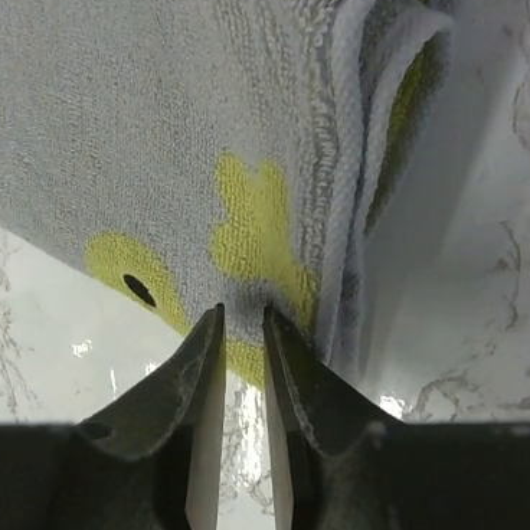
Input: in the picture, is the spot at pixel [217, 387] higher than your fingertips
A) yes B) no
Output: B)
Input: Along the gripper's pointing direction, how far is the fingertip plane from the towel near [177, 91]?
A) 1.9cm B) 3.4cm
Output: B)
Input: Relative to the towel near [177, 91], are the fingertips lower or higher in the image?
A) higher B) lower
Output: B)
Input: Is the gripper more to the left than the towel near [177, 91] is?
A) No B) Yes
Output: A)
